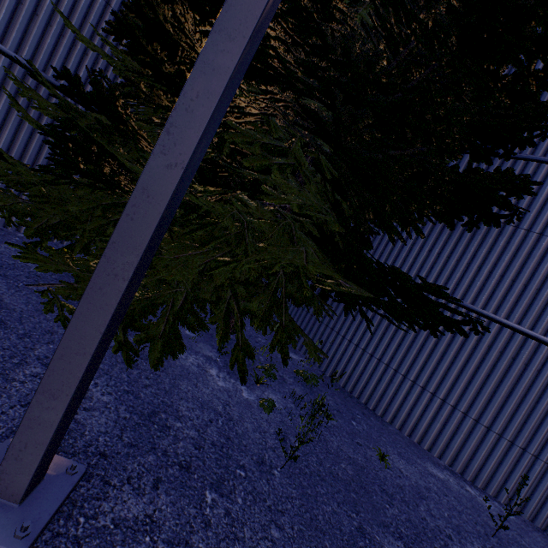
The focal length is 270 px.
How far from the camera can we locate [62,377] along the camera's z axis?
4.65ft

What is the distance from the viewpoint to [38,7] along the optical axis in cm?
443

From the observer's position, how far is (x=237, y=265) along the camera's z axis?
3154 millimetres

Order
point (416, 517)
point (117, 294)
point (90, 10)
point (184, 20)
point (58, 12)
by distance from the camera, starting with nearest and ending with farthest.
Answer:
point (117, 294), point (416, 517), point (184, 20), point (58, 12), point (90, 10)

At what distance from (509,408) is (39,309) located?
7.36 metres

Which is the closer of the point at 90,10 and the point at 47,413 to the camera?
the point at 47,413

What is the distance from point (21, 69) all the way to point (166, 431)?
6177 mm

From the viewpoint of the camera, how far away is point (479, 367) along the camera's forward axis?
5074 millimetres

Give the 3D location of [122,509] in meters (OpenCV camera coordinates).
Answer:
(-0.98, 1.52, 1.77)

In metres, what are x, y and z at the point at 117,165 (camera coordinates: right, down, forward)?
(-2.02, -1.40, 3.53)

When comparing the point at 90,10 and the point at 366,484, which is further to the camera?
the point at 90,10

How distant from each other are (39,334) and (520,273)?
739cm

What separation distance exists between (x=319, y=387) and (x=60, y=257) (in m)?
4.80

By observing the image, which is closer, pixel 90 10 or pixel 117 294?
pixel 117 294

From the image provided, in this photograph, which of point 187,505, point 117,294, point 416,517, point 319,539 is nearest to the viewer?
point 117,294

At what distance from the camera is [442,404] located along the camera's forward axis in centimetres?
522

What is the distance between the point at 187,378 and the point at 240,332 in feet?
3.14

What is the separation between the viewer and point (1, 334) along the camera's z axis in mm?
2656

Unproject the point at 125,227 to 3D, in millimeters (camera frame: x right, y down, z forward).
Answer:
(-740, -232, 1364)

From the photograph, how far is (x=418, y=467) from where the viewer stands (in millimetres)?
4355

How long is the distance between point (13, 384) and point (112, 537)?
1461mm

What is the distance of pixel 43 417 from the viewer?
1.43 metres

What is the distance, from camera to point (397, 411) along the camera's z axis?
18.1 ft
